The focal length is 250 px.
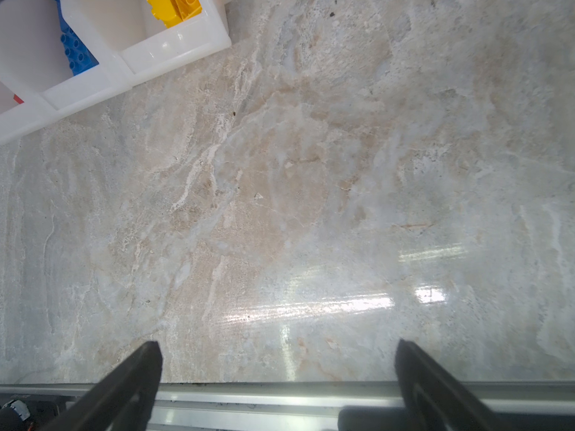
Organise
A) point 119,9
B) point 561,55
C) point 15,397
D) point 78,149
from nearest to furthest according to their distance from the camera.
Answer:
point 561,55 → point 119,9 → point 78,149 → point 15,397

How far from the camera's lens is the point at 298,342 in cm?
25.4

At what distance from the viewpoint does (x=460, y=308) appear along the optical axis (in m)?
0.210

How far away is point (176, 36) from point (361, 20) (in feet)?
0.537

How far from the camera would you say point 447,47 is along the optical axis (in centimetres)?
19.9

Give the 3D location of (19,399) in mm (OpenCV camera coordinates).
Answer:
(-421, 272, 383)

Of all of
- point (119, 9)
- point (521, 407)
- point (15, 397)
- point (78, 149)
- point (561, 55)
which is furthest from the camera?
point (15, 397)

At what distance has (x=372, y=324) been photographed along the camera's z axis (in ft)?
0.762

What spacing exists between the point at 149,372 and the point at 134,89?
1.019 ft

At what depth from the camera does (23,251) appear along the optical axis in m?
0.373

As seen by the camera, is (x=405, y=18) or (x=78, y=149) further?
(x=78, y=149)

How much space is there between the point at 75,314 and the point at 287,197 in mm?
348

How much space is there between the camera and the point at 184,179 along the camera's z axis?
0.279 metres

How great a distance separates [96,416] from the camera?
62 millimetres

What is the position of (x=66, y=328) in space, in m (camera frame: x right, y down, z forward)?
(-0.322, 0.155, 0.357)

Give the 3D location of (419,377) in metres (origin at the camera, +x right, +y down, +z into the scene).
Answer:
(0.041, 0.048, 0.080)

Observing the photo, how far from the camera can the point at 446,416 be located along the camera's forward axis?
6.9 cm

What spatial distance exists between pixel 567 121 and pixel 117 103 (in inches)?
16.81

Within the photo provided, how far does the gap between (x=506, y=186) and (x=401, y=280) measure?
0.104m

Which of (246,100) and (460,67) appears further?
(246,100)

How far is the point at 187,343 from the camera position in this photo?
0.294 m

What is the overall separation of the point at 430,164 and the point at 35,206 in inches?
20.06

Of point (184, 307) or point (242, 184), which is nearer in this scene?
point (242, 184)
